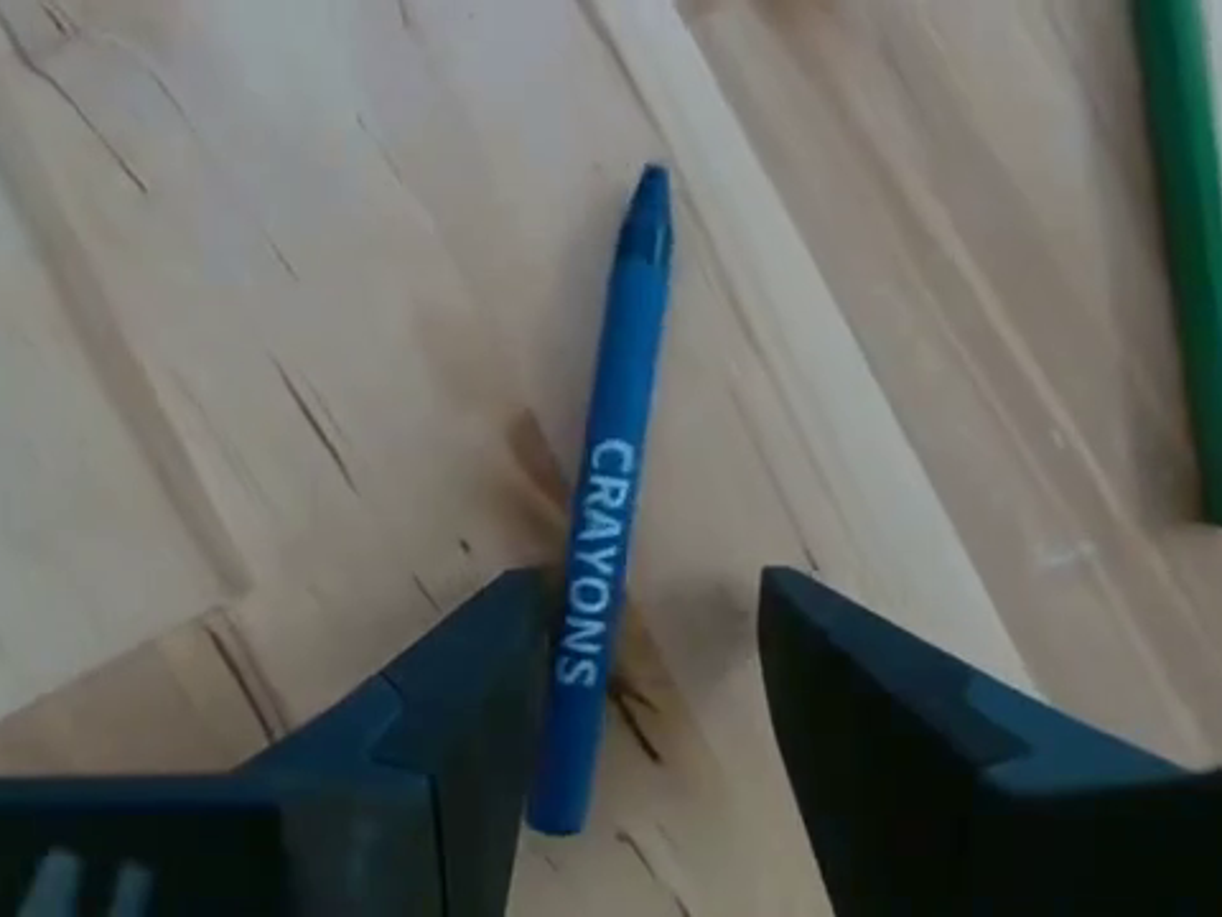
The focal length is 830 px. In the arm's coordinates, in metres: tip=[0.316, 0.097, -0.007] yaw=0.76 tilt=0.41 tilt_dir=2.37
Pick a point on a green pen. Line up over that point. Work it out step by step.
Green pen: pixel (1195, 255)
Spot straight below the gripper: (660, 598)
Gap right in the image ~ 0.074 m
Gap up in the image ~ 0.047 m
Image right, in the arm's axes = (cos(yaw), sin(yaw)) = (cos(0.76), sin(0.76)) = (0.725, 0.689)
Image up, in the arm's axes = (-sin(yaw), cos(yaw)) = (-0.689, 0.725)
Move = gap right * image right + gap up * image up = 0.074 * (0.725, 0.689) + 0.047 * (-0.689, 0.725) = (0.021, 0.085) m
Goal = tip + move = (0.316, 0.097) + (0.021, 0.085) = (0.337, 0.182) m
Distance to move = sqrt(0.021**2 + 0.085**2) = 0.088 m
Lined up already (within 0.02 m)? 0.088 >= 0.02, so no
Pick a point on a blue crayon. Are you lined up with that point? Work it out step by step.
Blue crayon: pixel (594, 510)
Spot straight below the gripper: (660, 598)
Gap right in the image ~ -0.009 m
Gap up in the image ~ 0.013 m
Image right, in the arm's axes = (cos(yaw), sin(yaw)) = (cos(0.76), sin(0.76)) = (0.725, 0.689)
Image up, in the arm's axes = (-sin(yaw), cos(yaw)) = (-0.689, 0.725)
Move = gap right * image right + gap up * image up = -0.009 * (0.725, 0.689) + 0.013 * (-0.689, 0.725) = (-0.015, 0.003) m
Goal = tip + move = (0.316, 0.097) + (-0.015, 0.003) = (0.301, 0.100) m
Distance to move = sqrt((-0.015)**2 + 0.003**2) = 0.015 m
Lined up (within 0.02 m)? 0.015 < 0.02, so yes
